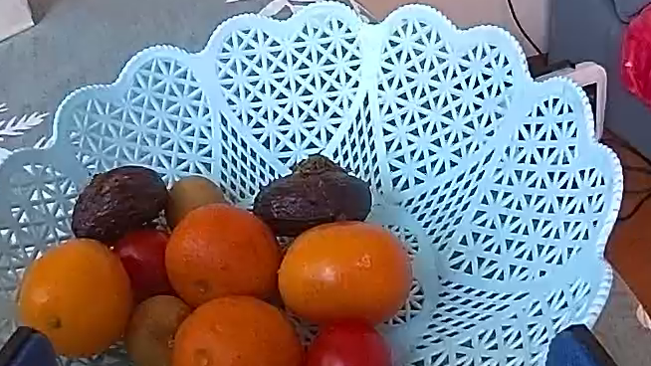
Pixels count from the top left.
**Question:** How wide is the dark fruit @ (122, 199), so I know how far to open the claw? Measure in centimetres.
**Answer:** 2 centimetres

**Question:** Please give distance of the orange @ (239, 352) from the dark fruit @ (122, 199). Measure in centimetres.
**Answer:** 8 centimetres

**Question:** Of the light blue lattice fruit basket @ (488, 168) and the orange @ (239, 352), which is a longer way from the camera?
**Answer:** the light blue lattice fruit basket

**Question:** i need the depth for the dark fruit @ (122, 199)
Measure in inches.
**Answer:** 8 inches

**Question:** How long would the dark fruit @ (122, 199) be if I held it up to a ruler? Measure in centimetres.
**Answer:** 4 centimetres

